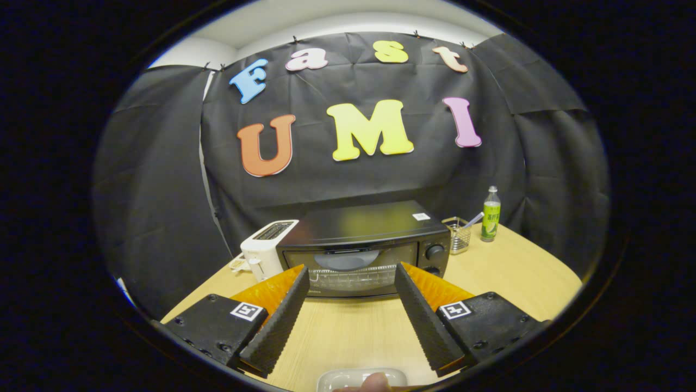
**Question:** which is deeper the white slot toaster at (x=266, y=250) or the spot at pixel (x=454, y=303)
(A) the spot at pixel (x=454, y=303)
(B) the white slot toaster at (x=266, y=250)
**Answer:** (B)

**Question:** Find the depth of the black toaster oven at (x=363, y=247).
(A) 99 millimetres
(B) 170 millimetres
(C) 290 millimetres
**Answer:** (C)

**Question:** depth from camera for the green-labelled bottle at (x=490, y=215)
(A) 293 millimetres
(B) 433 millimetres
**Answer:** (B)

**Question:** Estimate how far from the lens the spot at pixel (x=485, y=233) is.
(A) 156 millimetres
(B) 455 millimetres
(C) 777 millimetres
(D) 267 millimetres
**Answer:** (B)

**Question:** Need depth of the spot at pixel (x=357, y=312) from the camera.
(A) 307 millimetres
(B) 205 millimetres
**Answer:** (A)

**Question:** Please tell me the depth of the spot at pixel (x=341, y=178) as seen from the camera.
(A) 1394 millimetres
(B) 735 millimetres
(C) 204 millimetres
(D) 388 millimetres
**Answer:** (B)

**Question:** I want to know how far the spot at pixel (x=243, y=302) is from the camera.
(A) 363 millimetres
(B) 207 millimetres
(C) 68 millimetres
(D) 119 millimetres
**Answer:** (C)

